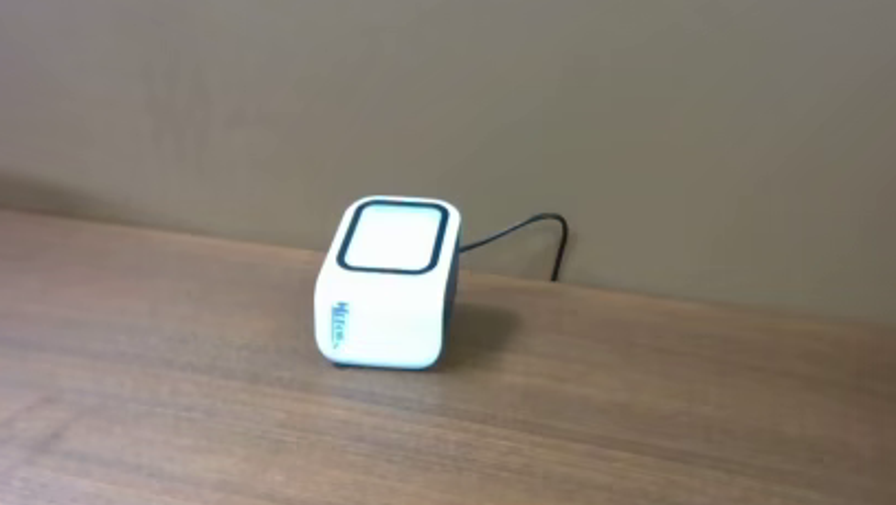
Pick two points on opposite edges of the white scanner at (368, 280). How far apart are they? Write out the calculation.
Real size: about 9.2 cm
Edge pixels: (320, 277), (454, 286)
Apparent size = sqrt((454 - 320)^2 + (286 - 277)^2) = 134 px
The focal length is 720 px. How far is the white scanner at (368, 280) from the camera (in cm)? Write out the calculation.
Distance = focal length * real size / apparent size = 720 * 9.2 / 134 = 49.4 cm
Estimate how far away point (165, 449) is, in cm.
40.8
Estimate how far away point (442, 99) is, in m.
0.61
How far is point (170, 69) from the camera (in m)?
0.65
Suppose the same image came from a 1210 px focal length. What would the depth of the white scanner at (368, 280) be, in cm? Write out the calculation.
Distance = focal length * real size / apparent size = 1210 * 9.2 / 134 = 83.1 cm
